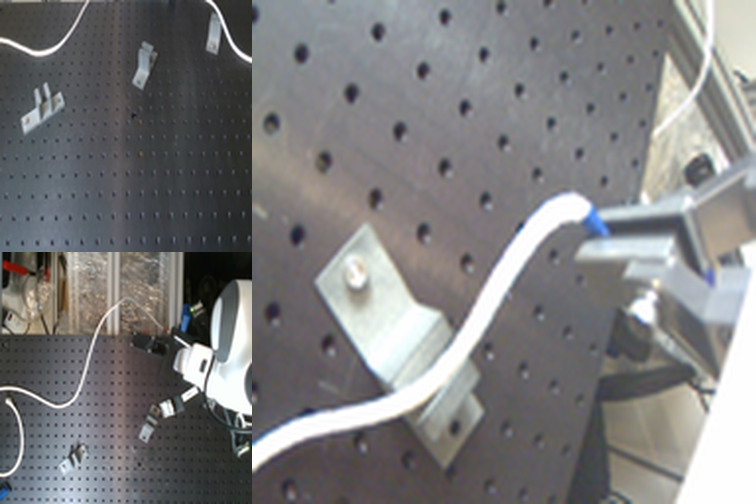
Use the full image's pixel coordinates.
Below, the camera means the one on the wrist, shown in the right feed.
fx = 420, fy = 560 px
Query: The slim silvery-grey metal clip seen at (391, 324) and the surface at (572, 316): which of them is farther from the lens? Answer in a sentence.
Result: Between the slim silvery-grey metal clip seen at (391, 324) and the surface at (572, 316), the object deeper in the scene is the surface at (572, 316).
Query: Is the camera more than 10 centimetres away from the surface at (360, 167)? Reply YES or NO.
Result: YES
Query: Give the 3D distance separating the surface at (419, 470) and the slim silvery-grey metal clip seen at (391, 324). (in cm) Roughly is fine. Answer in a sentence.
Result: Taking depth into account, the surface at (419, 470) and the slim silvery-grey metal clip seen at (391, 324) are 6 centimetres apart.
